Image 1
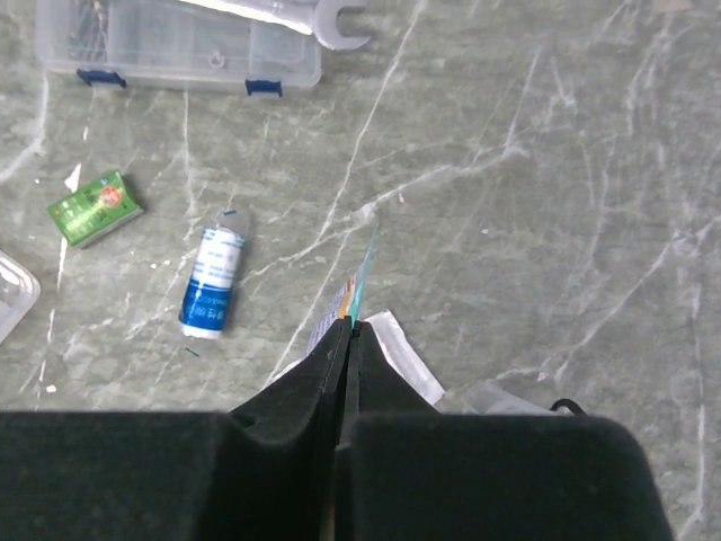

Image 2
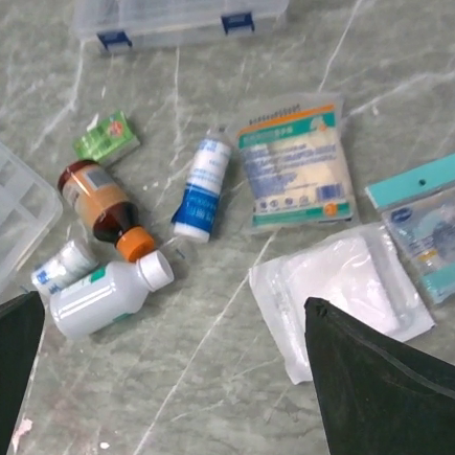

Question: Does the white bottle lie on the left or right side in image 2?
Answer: left

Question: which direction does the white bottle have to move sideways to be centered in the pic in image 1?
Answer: right

